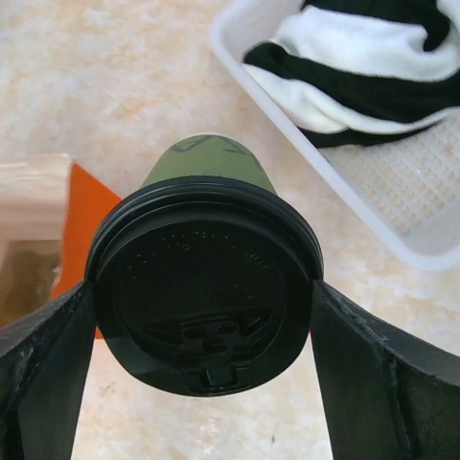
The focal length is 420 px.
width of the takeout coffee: 8.2 centimeters
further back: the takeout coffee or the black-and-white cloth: The black-and-white cloth
